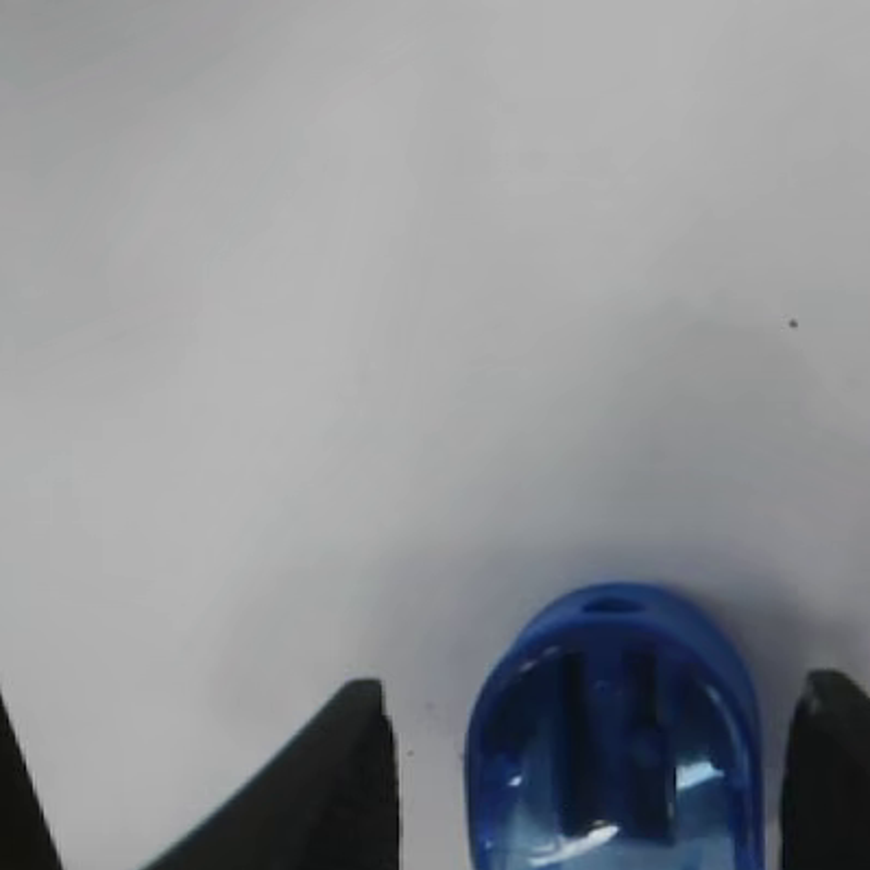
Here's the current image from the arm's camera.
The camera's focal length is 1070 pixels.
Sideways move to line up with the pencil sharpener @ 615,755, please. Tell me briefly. Around 0.4 centimetres to the right.
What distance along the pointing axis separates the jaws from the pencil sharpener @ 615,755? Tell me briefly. Approx. 0.5 centimetres.
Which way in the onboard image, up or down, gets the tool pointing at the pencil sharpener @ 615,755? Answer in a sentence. The answer is down.
